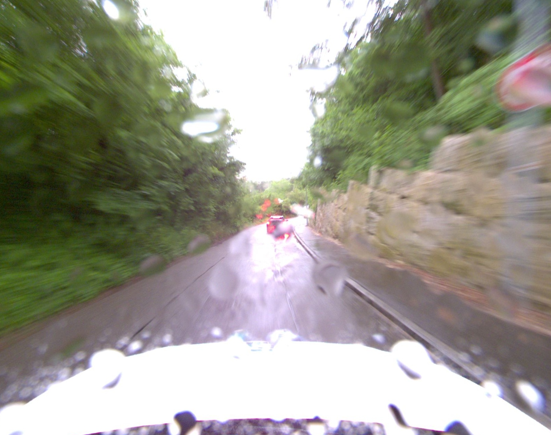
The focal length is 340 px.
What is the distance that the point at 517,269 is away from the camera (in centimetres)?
447

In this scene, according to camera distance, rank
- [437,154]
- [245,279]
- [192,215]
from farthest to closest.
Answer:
1. [192,215]
2. [245,279]
3. [437,154]

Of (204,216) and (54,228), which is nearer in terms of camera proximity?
(54,228)

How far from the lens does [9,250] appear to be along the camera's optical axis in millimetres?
5214

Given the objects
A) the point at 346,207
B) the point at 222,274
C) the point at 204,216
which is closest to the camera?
the point at 222,274

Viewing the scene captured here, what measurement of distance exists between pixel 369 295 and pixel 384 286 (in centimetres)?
56

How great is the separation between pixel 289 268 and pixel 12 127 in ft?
24.6

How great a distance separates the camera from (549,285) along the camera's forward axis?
4.39 metres

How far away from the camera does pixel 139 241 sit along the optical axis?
9610mm

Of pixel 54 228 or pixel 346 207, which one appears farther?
pixel 346 207

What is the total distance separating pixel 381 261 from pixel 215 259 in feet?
18.4

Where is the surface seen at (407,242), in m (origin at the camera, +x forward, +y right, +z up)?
(8.44, 3.21, -0.60)

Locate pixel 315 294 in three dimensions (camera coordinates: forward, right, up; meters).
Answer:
(6.72, 0.77, -1.49)

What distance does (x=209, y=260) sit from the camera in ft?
37.2

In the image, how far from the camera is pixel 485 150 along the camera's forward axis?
5.71 metres

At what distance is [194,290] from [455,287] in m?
4.82

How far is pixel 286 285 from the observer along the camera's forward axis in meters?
7.49

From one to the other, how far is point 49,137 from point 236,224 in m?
21.9

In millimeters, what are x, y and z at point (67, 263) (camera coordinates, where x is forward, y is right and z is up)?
(5958, -3821, -841)

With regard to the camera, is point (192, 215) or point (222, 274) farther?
point (192, 215)

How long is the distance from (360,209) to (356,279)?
5.89 m

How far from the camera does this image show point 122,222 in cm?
796

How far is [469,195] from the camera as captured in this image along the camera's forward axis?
20.0 ft
